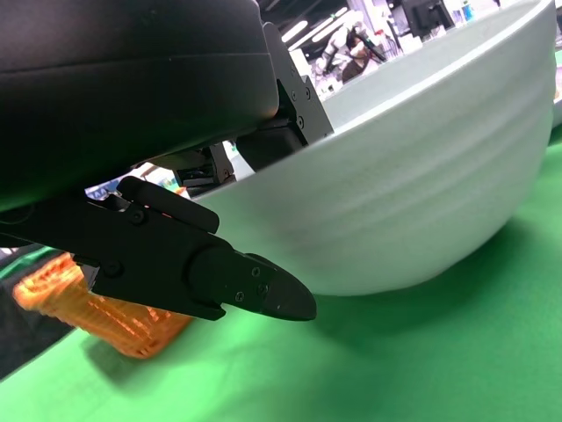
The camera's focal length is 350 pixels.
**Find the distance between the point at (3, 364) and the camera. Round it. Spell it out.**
twenty-five inches

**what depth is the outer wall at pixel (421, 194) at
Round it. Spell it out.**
five inches

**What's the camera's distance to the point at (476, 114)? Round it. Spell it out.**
four inches

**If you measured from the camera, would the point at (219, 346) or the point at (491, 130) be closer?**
the point at (491, 130)

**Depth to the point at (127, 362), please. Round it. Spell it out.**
ten inches

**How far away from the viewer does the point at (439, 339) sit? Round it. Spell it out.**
six inches

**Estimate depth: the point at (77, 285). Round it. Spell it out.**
eight inches

